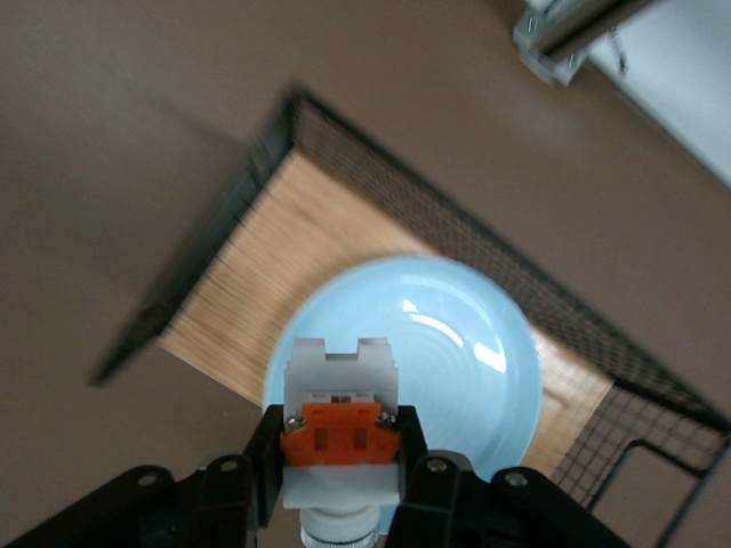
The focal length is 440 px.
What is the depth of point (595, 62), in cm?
46.1
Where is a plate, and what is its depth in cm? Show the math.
Location: (460, 339)
Edge pixels: (297, 311), (540, 394)
Size in the image = √((540 − 297)² + (394 − 311)²) = 257 px
Real size ≈ 15.9 cm
Depth = focal length × real size ÷ size in the image = 440 × 15.9 ÷ 257 = 27.2 cm
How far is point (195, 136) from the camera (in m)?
0.407
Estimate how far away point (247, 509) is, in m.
0.092
